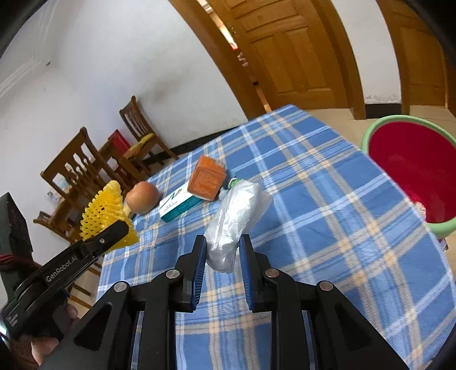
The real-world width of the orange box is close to 5 centimetres.
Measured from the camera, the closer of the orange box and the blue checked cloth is the blue checked cloth.
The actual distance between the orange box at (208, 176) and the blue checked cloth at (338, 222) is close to 18 centimetres.
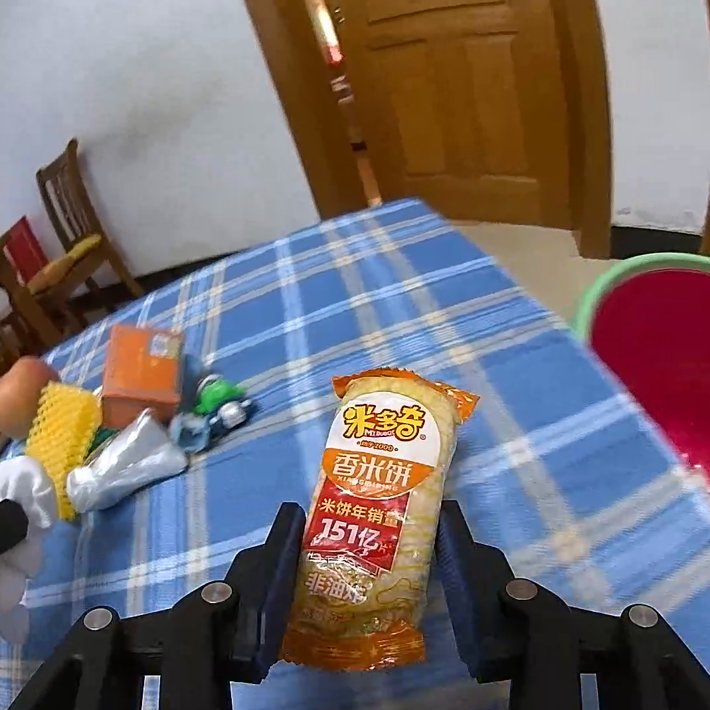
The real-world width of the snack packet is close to 4 centimetres.
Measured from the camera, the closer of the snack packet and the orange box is the snack packet.
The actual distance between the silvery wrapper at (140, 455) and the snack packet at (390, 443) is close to 14 centimetres.
